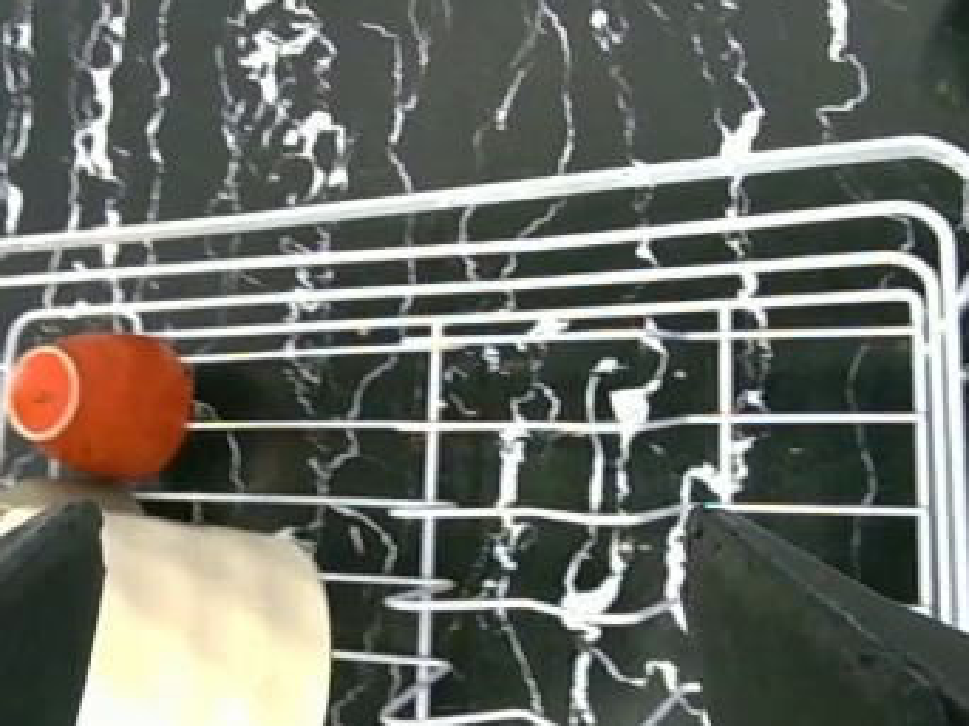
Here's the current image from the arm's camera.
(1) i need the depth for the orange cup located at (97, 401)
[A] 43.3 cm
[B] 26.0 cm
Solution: A
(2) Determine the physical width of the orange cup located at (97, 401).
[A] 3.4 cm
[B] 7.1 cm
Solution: B
